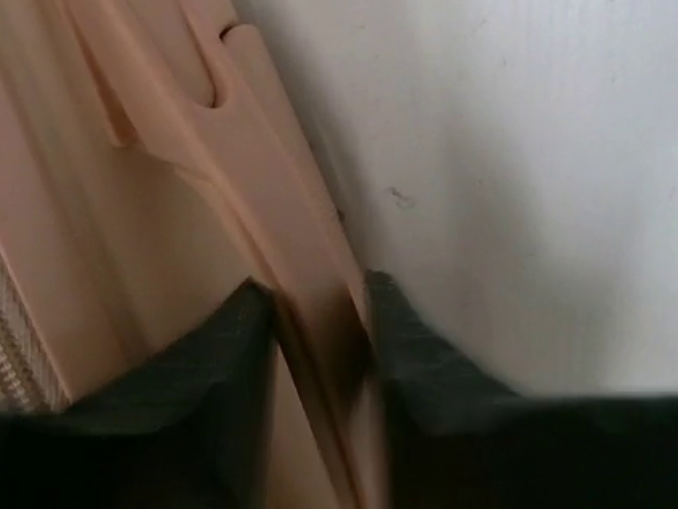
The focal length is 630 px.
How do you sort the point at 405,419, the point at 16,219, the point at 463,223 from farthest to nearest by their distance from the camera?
the point at 463,223 → the point at 16,219 → the point at 405,419

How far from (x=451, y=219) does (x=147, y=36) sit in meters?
0.10

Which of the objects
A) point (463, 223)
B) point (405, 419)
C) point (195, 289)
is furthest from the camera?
point (463, 223)

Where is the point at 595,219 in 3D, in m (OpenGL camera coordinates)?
(0.063, 0.009, -0.153)

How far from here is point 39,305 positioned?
0.363ft

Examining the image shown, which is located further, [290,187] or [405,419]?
[290,187]

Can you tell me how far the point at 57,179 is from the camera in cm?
11.5

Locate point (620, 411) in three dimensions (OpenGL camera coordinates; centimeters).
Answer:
(1.5, -0.8, -3.3)

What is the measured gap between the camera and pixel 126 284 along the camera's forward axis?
0.407ft

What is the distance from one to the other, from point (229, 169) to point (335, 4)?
0.07m

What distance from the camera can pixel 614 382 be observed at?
170 mm

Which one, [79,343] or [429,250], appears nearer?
[79,343]

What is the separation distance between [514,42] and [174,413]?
0.385 ft

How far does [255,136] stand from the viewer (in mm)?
133

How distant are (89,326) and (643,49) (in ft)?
0.41

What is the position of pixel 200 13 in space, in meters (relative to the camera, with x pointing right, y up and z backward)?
(-0.031, 0.053, -0.137)

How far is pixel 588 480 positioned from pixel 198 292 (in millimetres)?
113

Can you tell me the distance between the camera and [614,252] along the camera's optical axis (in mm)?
154

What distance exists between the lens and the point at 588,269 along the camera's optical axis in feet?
0.53

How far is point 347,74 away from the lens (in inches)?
7.10

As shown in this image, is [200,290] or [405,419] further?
[200,290]

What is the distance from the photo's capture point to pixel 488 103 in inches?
6.16

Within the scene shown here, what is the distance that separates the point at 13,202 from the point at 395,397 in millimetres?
75
